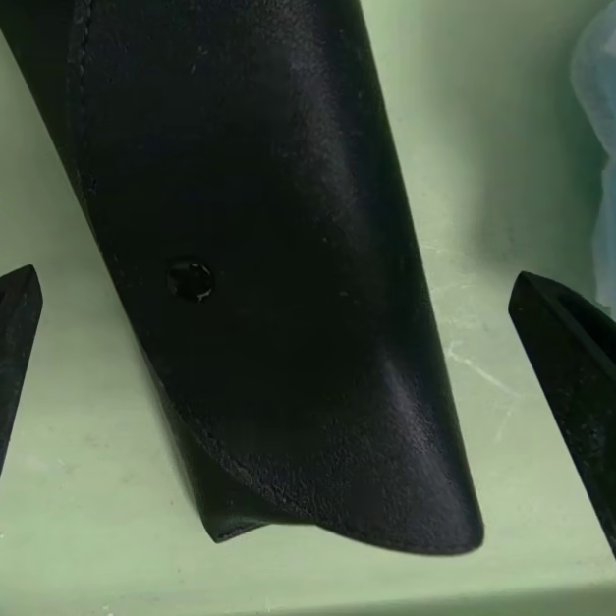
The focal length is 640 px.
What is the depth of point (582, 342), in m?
0.095
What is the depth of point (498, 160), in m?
0.166
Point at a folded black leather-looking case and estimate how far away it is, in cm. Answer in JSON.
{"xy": [264, 246], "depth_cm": 13.1}
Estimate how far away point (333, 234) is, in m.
0.129
